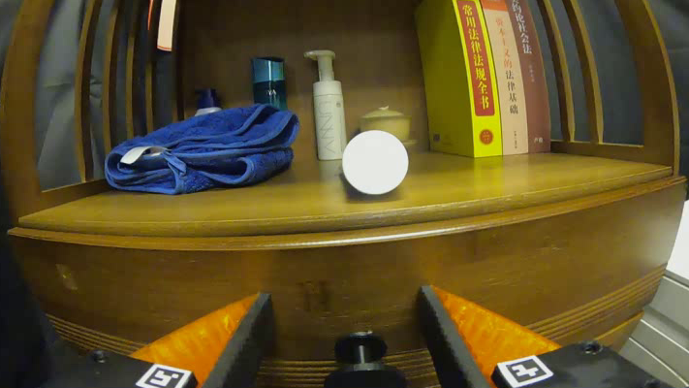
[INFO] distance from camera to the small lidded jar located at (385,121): 18.7 in.
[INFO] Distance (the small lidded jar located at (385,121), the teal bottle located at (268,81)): 8.1 in.
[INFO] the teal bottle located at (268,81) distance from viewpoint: 19.0 in.
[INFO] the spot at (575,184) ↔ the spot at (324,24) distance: 20.5 in.
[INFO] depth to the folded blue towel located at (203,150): 11.0 in.
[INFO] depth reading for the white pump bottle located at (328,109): 19.8 in.
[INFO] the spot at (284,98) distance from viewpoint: 20.1 in.
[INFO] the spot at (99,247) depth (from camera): 6.1 in.
